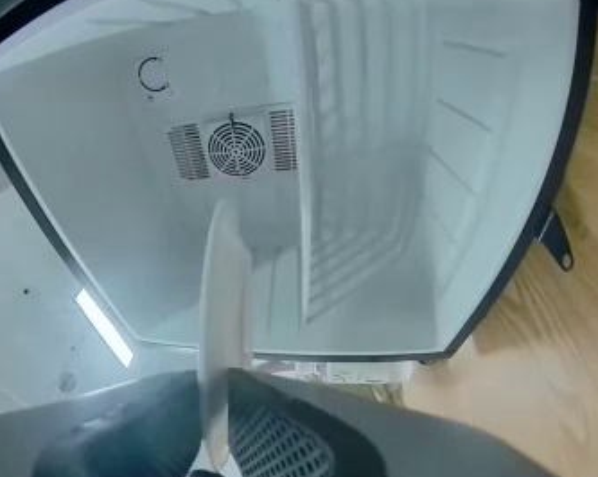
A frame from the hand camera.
In terms of depth, which comes first from the camera: the point at (374, 307) or the point at (374, 8)? point at (374, 8)
please estimate depth for the point at (320, 8)
Answer in cm. Just the number. 26.2
Camera-to-point at (259, 130) range in cm? Just the number. 34.6
From the camera's point of view, is the point at (94, 363) or the point at (121, 391) farther away? point at (94, 363)
Give the depth of the point at (352, 26) relative to the camera. Answer in cm. Just the number. 27.8
The point at (94, 363) is how far from the point at (374, 307) in cm? Just the number. 363.4
Between the point at (121, 391) and the point at (374, 8), what's the distance in cm? Just the number. 40.0
